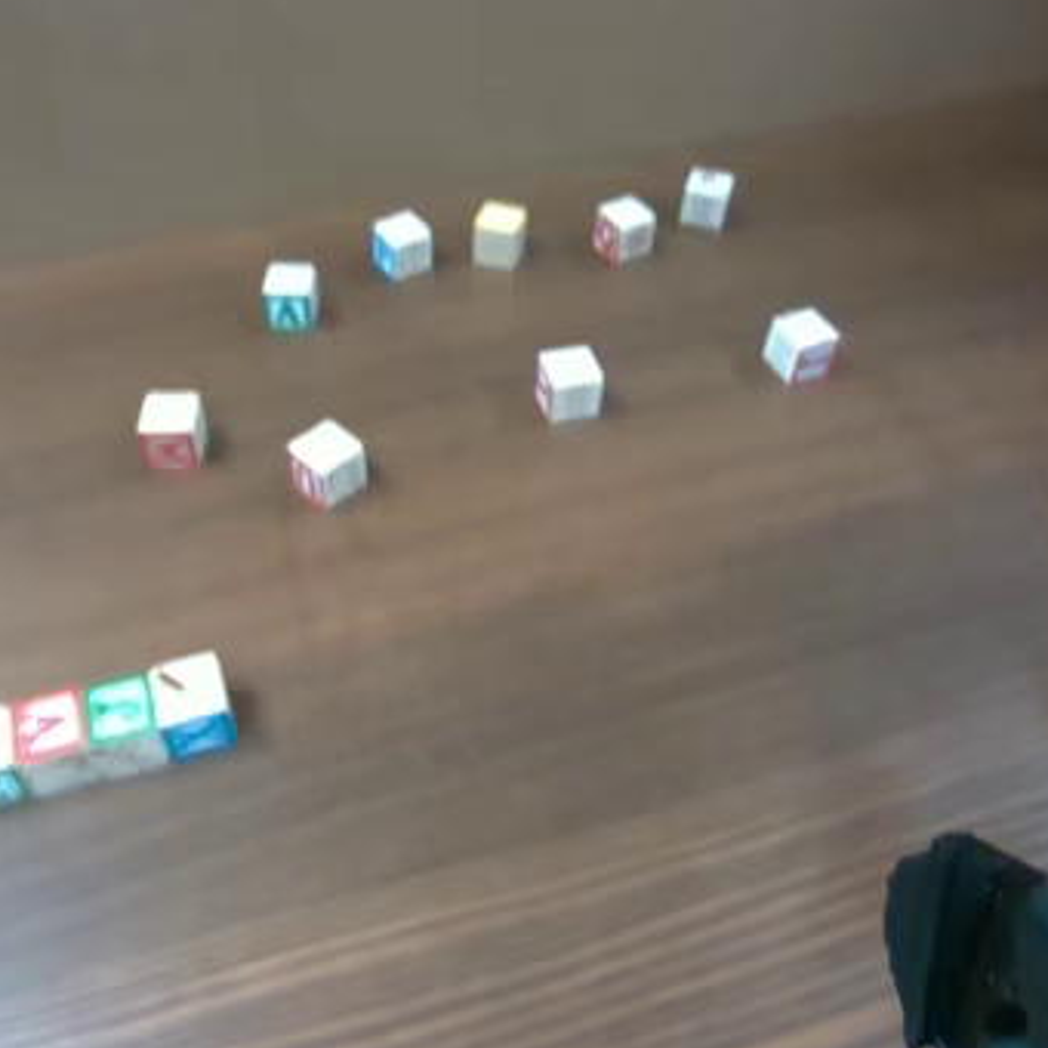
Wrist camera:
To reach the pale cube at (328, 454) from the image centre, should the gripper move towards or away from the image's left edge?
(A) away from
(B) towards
(B) towards
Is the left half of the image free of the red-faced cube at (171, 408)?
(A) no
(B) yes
(A) no
